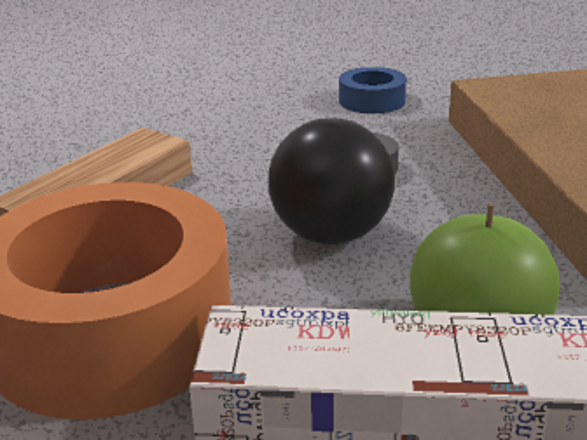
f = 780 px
From this vantage point, how far off is the surface at [526, 323] in centimeters? Just the number. -> 29.7
Of the surface at [292, 374] and the ball @ [331, 180], which is a longer way from the camera? -> ball @ [331, 180]
Which one is farther, camera-wise: the surface at [133, 313] or the surface at [4, 89]? -> surface at [4, 89]
need distance the surface at [526, 323] to the ball @ [331, 180]
Measure in centimeters. Just the number. -> 12.1
Estimate the true distance between the surface at [4, 89] and the surface at [133, 313]. Measure in centimeters. Just the number. -> 42.4
Along the viewing direction, how far away is the surface at [399, 323] in centimeters? Just the number. -> 29.9
